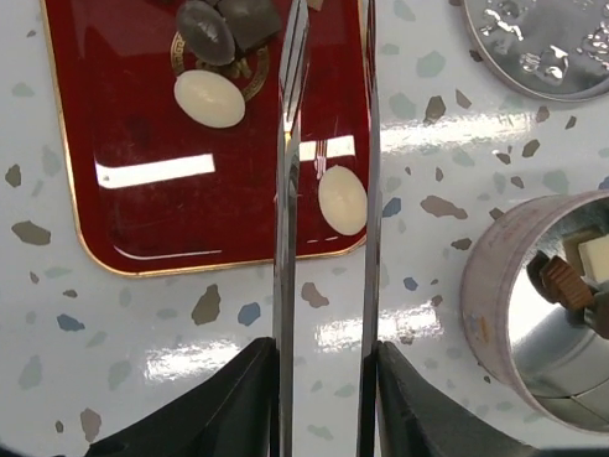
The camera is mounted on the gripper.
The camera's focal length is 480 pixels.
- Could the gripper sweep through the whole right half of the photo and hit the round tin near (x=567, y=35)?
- yes
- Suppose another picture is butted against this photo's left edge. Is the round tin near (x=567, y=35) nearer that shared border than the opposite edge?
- no
